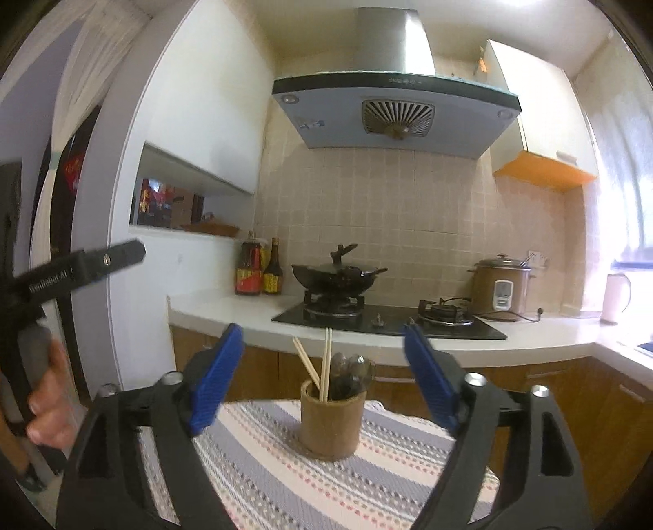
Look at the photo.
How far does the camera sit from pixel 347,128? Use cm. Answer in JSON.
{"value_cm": 101.2}

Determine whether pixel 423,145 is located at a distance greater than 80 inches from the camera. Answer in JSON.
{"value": false}

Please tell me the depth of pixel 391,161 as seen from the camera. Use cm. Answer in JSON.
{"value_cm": 114.6}

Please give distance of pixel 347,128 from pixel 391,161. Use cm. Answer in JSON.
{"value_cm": 28.3}

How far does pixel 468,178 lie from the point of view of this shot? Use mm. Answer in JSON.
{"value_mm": 1068}

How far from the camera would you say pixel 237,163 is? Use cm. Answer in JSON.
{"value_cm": 106.0}

